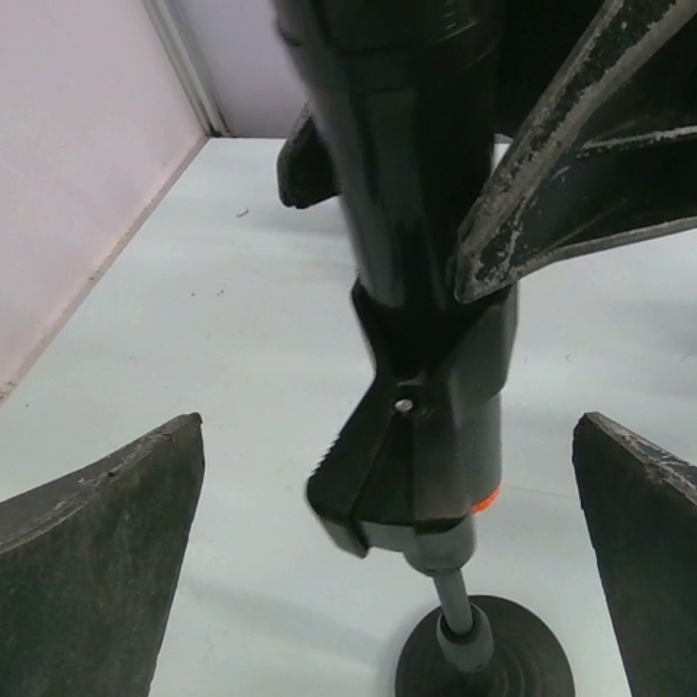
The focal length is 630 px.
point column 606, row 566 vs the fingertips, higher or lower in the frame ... lower
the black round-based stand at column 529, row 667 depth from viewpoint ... 383 millimetres
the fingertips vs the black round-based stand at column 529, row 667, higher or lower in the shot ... higher
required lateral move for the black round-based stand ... right
